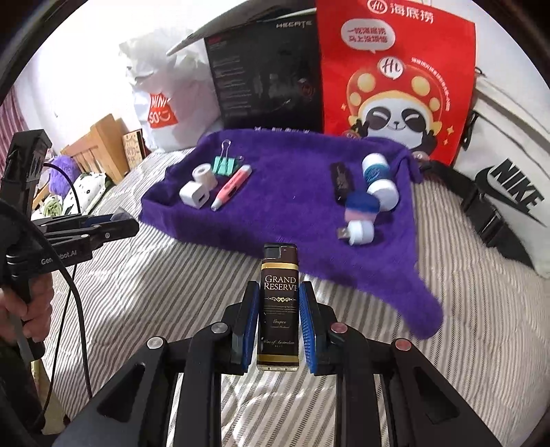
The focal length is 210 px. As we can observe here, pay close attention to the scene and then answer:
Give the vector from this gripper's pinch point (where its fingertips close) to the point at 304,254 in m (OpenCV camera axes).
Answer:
(0.019, -0.020, 0.041)

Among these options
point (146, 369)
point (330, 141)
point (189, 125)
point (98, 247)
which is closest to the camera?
point (146, 369)

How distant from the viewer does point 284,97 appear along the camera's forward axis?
1.002 ft

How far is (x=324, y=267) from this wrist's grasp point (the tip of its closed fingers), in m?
0.06

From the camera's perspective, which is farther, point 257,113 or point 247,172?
point 257,113

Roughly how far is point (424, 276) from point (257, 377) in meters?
0.18

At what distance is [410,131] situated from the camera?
24.4 cm

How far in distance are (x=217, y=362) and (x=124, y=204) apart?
40.2 cm

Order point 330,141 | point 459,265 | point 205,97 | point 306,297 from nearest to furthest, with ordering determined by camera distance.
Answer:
point 306,297 → point 459,265 → point 330,141 → point 205,97

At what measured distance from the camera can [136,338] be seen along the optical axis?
16.4cm

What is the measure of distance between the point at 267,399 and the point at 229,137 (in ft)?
1.26

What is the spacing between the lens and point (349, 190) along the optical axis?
239 mm

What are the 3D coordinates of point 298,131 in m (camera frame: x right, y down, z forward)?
(0.030, -0.161, 0.306)

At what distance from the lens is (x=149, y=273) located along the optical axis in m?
0.22

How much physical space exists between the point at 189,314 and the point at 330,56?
0.37 metres

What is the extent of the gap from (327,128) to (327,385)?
0.34m

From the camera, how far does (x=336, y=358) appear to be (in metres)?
0.07

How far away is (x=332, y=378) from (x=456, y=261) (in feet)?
0.60

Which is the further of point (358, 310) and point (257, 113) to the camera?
point (257, 113)

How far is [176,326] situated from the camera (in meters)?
0.17

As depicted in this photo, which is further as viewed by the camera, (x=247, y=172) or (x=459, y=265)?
(x=247, y=172)

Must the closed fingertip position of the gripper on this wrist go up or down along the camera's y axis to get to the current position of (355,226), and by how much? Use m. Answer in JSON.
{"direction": "up", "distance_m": 0.044}

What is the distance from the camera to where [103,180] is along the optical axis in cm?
87.2

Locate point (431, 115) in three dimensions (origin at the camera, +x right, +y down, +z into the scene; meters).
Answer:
(0.217, -0.169, 0.208)

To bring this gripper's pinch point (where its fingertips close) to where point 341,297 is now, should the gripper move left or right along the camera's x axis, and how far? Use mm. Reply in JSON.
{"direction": "right", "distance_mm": 54}

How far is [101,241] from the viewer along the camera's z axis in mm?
138

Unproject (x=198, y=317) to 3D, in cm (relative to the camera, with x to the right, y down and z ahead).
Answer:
(-7.6, 7.9, 17.8)
